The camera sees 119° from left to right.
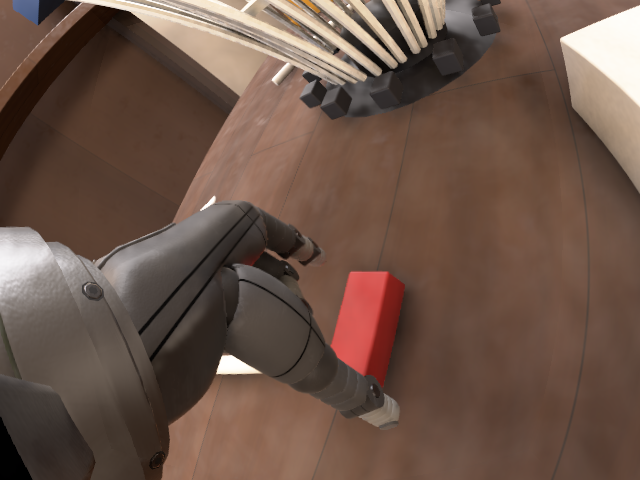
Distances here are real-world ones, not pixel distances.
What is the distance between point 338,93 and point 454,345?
262 millimetres

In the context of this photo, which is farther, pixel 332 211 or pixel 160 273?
pixel 332 211

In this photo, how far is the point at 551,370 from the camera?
0.113 meters

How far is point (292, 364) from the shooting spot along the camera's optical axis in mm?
81

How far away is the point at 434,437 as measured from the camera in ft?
0.447

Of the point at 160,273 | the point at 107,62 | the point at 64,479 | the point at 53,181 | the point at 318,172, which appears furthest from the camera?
the point at 107,62

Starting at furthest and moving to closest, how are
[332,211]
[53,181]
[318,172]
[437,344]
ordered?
[53,181], [318,172], [332,211], [437,344]

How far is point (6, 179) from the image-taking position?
0.678 m

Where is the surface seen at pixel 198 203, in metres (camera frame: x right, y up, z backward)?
(-0.223, 0.067, -0.535)

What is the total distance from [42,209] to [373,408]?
1.248 m

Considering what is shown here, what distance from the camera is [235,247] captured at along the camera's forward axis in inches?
3.46

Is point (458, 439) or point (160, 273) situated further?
point (458, 439)

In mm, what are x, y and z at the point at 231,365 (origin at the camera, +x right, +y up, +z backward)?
(-77, -109, -246)

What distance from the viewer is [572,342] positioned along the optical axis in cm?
11.2

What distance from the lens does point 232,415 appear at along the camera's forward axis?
24.1 centimetres

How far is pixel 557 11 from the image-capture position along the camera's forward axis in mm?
187

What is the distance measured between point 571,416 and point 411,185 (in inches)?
7.49

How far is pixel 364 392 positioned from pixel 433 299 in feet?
0.316

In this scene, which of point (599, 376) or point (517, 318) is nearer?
point (599, 376)

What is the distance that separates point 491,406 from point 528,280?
0.231 feet

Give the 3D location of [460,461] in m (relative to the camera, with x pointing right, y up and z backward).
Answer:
(0.073, -0.115, -0.120)

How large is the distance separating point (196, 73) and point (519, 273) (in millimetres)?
1439

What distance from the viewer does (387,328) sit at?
17.5cm
